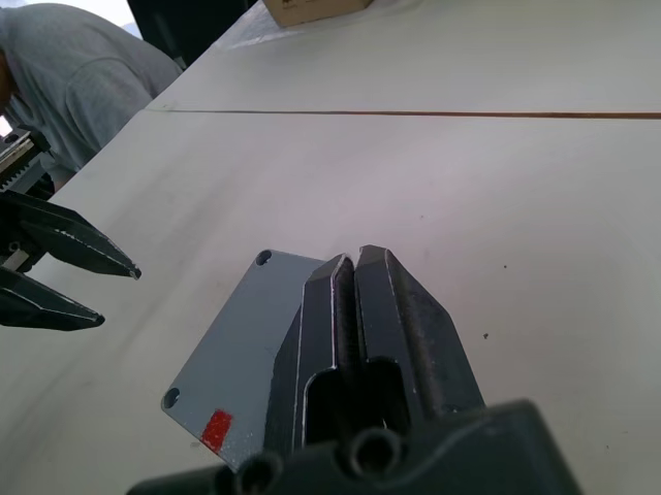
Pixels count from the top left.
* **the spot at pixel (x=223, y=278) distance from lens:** 225 millimeters
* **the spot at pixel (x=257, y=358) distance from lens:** 119 millimeters
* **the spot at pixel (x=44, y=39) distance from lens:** 764 millimeters
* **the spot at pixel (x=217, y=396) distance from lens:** 116 millimeters
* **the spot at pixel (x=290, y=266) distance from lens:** 142 millimeters
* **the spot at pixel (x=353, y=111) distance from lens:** 298 millimeters
